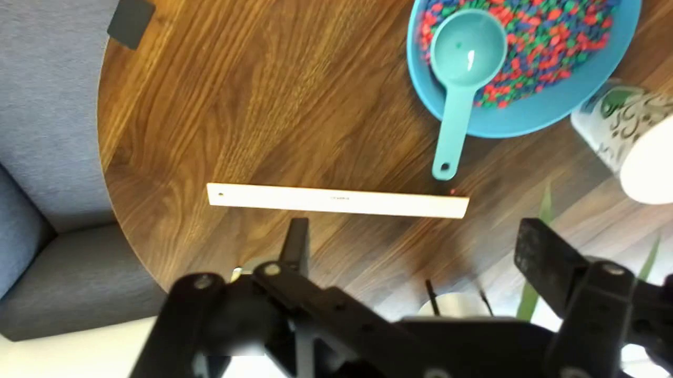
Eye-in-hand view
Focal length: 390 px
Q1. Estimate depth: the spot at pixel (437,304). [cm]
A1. 51.3 cm

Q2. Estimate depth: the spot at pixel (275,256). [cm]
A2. 51.9 cm

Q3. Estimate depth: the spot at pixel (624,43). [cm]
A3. 30.8 cm

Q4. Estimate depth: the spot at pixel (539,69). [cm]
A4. 33.9 cm

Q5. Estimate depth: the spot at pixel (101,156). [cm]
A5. 43.3 cm

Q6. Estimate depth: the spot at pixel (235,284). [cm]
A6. 11.5 cm

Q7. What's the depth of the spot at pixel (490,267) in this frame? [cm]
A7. 53.6 cm

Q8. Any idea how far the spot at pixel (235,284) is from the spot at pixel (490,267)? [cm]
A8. 49.1 cm

